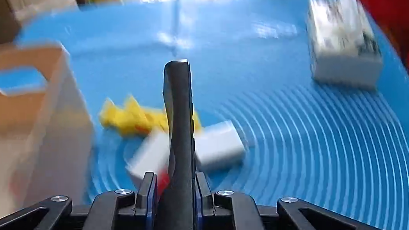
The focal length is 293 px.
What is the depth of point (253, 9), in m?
0.455
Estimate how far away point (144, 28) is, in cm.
45.9
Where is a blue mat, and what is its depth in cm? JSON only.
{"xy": [313, 136], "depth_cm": 28.5}
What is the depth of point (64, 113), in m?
0.237
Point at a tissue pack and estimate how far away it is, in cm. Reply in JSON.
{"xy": [342, 46], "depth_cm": 29.4}
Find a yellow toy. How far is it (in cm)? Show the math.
Position in the image: (134, 118)
Endpoints: (131, 95), (134, 134)
Size in the image = sqrt((134 - 131)^2 + (134 - 95)^2) = 39 px
Physical size ≈ 4.5 cm
Depth = focal length * physical size / size in the image = 293 * 4.5 / 39 = 33.8 cm
